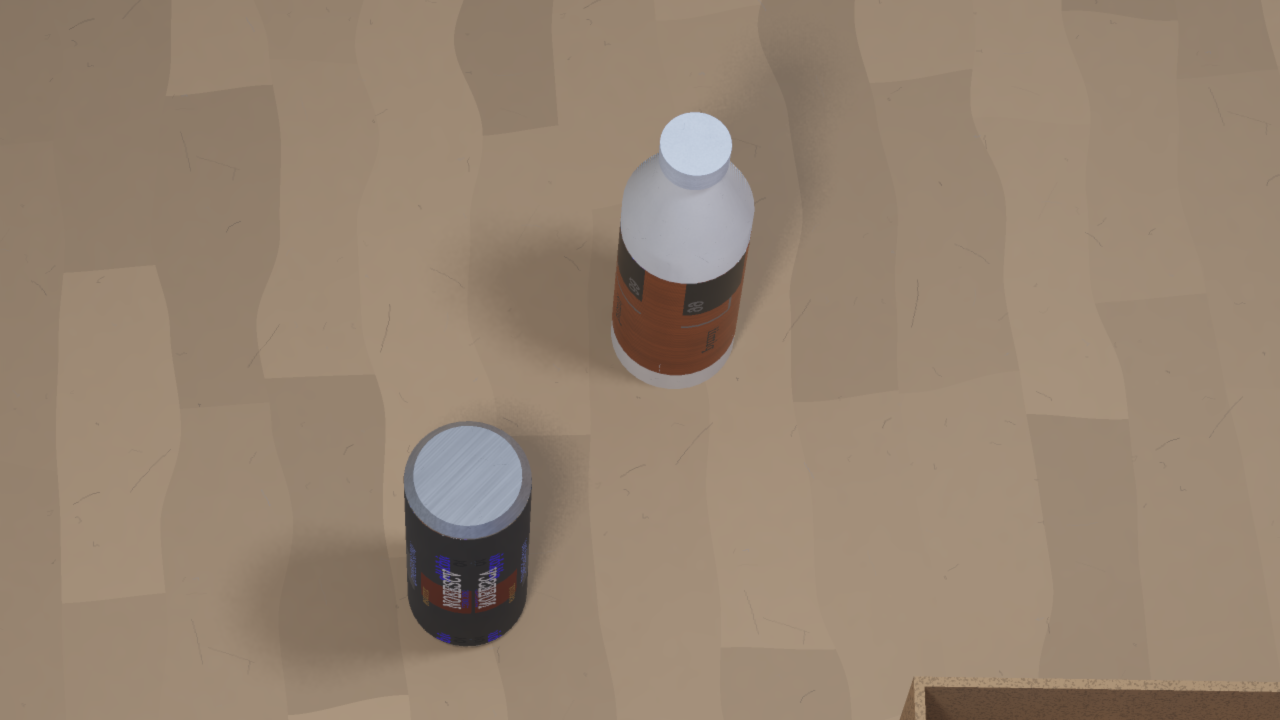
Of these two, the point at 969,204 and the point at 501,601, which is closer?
the point at 501,601

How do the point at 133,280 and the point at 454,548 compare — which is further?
the point at 133,280

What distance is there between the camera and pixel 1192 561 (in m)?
1.63

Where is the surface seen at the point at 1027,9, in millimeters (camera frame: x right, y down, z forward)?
(188, -170, 1749)

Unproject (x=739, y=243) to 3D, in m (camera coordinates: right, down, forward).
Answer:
(0.043, -0.050, 1.544)

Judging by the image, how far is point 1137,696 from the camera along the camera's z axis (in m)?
1.53

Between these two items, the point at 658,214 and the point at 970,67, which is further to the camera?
the point at 970,67

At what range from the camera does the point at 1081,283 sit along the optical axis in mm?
1687

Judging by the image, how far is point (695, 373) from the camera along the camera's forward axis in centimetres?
164.3

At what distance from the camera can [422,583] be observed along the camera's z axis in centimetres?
154.4

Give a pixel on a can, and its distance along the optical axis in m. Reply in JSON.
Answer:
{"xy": [467, 532], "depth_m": 1.477}

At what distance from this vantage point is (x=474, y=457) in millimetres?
1489

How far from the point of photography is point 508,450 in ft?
4.89

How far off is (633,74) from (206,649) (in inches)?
13.83

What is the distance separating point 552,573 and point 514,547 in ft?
0.34

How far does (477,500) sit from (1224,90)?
470 millimetres

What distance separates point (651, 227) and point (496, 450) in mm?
121

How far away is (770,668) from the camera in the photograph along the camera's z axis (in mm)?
1598
